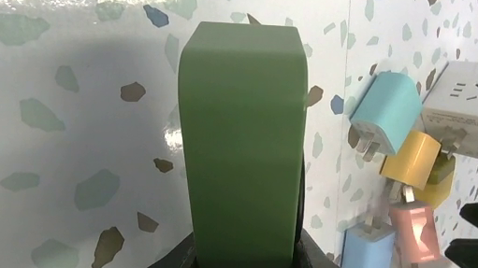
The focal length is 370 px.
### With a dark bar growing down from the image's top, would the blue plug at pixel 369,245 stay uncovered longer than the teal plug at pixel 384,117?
yes

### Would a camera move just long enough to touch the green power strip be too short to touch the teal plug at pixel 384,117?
yes

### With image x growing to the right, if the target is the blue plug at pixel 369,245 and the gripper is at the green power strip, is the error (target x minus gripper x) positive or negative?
positive

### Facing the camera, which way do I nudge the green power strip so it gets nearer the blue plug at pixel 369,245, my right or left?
left

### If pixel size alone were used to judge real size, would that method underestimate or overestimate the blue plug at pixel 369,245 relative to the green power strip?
underestimate

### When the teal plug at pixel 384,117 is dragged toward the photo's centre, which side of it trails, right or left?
right

